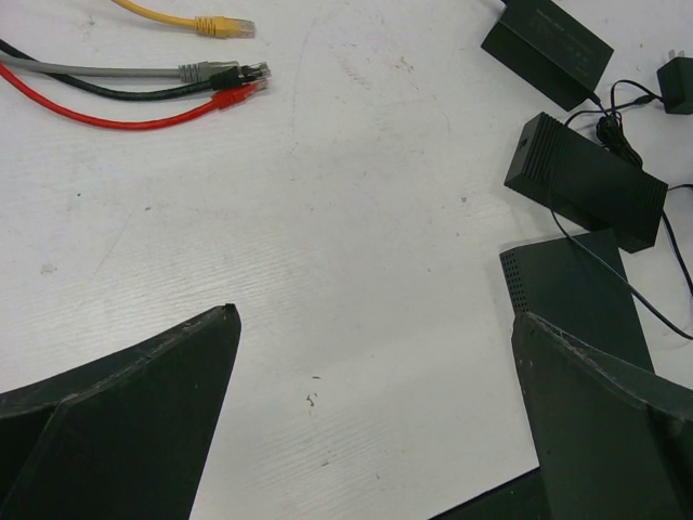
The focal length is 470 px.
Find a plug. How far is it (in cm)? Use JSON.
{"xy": [680, 75], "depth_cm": 45.8}
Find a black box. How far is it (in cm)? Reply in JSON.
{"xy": [539, 42], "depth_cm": 39.9}
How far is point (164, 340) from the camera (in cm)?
11.1
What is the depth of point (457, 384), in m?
0.361
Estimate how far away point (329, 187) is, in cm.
36.2
